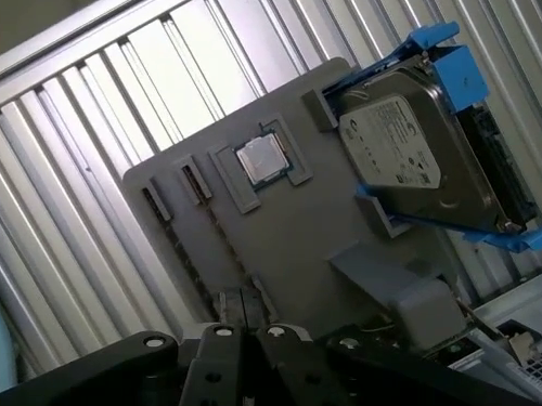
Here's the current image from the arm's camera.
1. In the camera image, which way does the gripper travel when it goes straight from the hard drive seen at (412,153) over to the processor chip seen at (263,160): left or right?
left
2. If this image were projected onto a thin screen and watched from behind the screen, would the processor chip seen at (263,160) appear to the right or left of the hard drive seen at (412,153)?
right
